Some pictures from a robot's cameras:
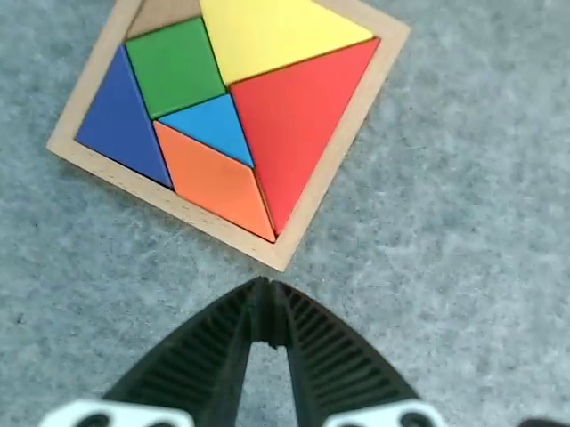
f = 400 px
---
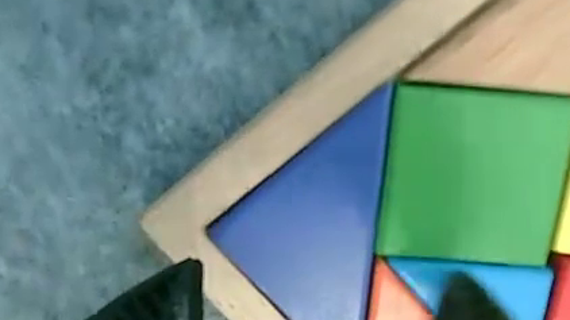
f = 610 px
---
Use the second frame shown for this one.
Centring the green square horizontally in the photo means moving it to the left.
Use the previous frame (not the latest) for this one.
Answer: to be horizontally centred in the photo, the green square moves right.
